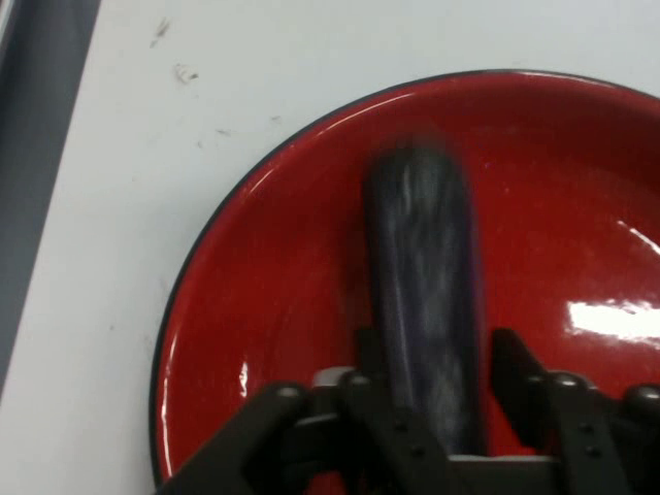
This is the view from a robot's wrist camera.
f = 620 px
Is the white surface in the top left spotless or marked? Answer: Marked with dark scuffs
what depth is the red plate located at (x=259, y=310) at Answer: About 25.4 centimetres.
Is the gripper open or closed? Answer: The gripper is open, with its fingers apart on either side of the dark object.
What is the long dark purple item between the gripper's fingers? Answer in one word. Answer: Eggplant
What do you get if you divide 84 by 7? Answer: 12
